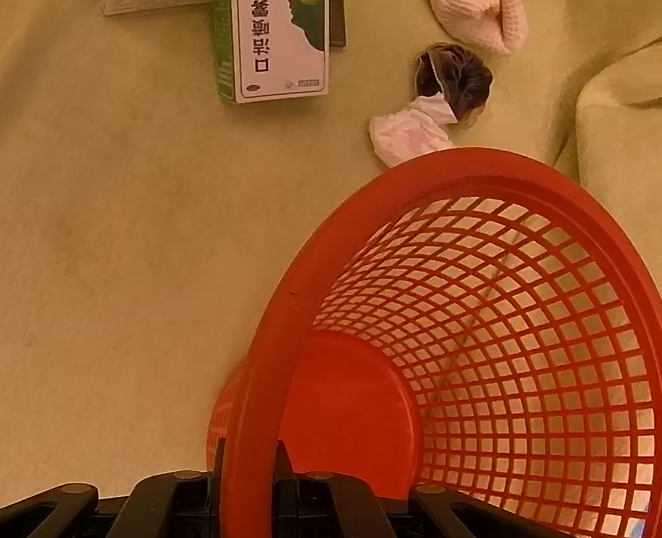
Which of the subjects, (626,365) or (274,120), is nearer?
(626,365)

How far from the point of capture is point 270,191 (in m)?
0.277

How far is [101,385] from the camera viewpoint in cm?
23.7

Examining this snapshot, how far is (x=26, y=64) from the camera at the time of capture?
212 mm

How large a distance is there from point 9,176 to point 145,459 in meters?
0.169

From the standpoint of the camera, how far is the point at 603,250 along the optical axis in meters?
0.137

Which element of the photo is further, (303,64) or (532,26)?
(532,26)

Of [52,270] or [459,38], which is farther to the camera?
[459,38]

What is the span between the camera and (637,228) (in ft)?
0.833

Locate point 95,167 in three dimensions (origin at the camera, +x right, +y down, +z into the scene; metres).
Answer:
(-0.116, -0.054, 0.232)

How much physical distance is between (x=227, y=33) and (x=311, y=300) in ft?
0.640

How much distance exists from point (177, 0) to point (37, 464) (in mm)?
265

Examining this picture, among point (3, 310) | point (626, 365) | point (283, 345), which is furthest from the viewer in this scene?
point (3, 310)

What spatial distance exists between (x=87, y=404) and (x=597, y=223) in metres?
0.242

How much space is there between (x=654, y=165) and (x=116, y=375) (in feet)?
1.108

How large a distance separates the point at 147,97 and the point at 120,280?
0.098 metres

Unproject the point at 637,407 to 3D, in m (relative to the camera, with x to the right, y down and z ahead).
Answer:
(0.101, 0.039, 0.138)

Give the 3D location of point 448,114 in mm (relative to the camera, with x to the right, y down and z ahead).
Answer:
(75, -98, 302)

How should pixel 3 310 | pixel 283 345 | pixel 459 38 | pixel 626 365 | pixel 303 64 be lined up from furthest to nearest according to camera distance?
pixel 459 38 > pixel 303 64 > pixel 3 310 > pixel 626 365 > pixel 283 345

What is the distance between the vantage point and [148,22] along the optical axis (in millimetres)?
240

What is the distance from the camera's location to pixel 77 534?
0.065 metres

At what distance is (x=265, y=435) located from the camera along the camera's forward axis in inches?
3.35

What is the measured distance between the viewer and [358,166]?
0.304m
